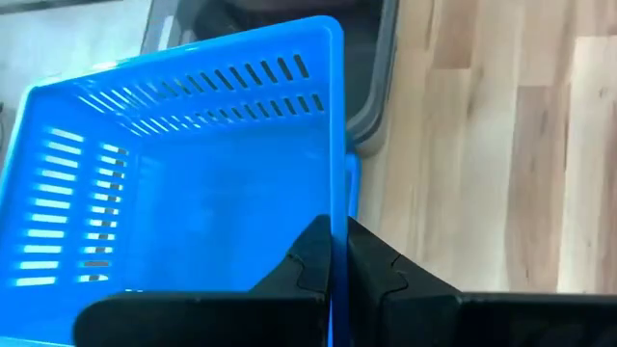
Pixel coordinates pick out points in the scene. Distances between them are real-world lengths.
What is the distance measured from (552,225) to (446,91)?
0.164m

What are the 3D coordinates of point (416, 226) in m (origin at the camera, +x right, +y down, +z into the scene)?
(0.111, 0.052, 0.324)

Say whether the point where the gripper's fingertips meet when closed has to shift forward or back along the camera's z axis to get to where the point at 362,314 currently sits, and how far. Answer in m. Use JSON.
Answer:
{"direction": "back", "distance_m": 0.037}

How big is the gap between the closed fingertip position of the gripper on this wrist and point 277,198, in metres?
0.063

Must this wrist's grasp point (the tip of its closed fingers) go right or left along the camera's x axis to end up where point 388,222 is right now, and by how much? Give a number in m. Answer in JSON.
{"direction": "right", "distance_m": 0.074}

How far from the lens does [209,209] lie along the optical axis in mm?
175

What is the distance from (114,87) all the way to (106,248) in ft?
0.301

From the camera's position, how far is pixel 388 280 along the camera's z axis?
6.2 cm

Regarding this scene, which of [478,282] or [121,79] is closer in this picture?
[121,79]

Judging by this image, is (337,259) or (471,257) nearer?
(337,259)

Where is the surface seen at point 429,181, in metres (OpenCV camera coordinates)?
(0.124, 0.005, 0.327)

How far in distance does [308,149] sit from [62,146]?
13.1cm

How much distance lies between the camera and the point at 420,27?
1.169 ft

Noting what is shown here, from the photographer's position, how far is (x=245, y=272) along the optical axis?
16.1 centimetres

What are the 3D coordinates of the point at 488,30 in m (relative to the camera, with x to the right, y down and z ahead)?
(0.189, -0.156, 0.329)

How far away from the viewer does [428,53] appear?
1.142 feet

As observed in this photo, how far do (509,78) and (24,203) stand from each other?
396mm

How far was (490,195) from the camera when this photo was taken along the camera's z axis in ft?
1.000

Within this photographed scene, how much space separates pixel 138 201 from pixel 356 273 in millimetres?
165

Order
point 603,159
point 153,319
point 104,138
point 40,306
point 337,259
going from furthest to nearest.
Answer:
point 603,159 → point 104,138 → point 40,306 → point 337,259 → point 153,319

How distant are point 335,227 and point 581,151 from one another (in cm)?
31.2

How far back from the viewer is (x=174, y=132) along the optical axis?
19.3cm

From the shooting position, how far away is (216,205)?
175 mm

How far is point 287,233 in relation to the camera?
15.9cm

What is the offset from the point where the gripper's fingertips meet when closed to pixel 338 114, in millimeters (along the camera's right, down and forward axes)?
(-1, -39, -11)

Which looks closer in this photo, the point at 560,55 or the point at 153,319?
the point at 153,319

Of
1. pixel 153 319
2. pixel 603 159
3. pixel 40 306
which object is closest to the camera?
pixel 153 319
